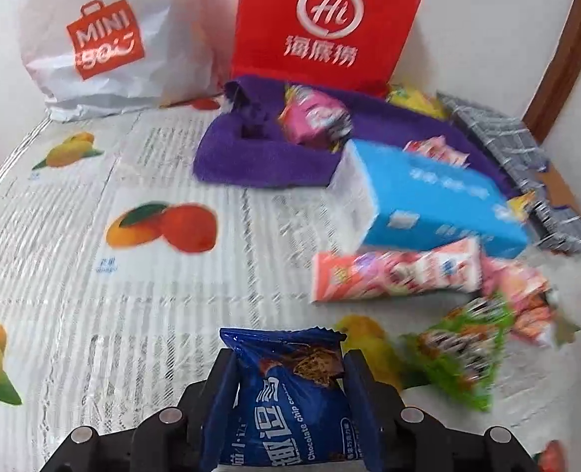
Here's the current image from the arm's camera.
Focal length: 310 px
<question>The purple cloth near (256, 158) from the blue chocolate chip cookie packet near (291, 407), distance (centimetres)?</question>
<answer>Somewhere around 19.0 cm.</answer>
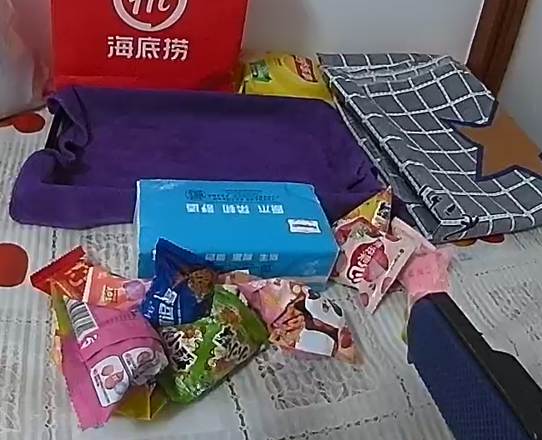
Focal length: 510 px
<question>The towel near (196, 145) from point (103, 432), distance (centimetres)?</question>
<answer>Somewhere around 35.5 cm.</answer>
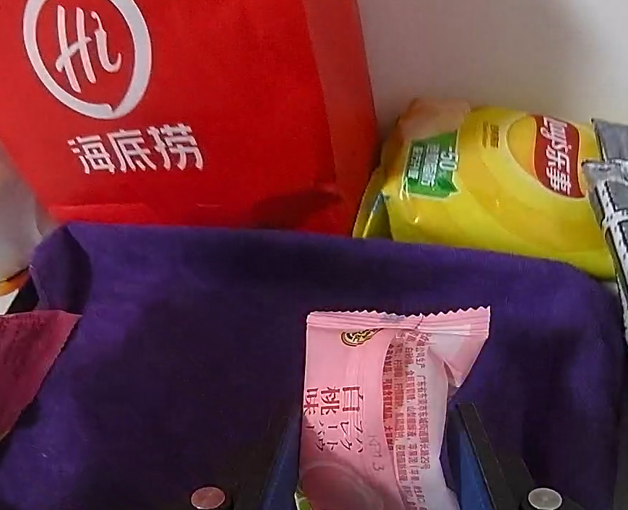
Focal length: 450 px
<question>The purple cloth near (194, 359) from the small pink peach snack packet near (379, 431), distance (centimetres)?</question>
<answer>Somewhere around 15.3 cm.</answer>
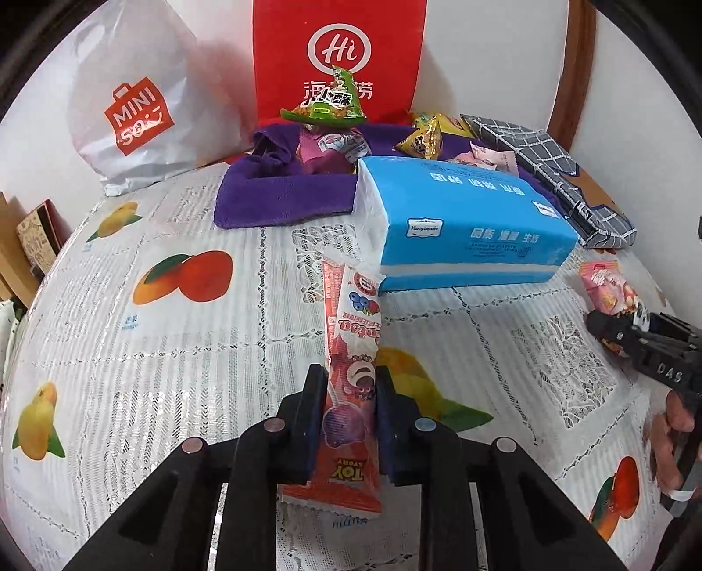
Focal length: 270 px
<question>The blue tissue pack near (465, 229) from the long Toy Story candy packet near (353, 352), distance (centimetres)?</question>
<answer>Somewhere around 8.6 cm.</answer>
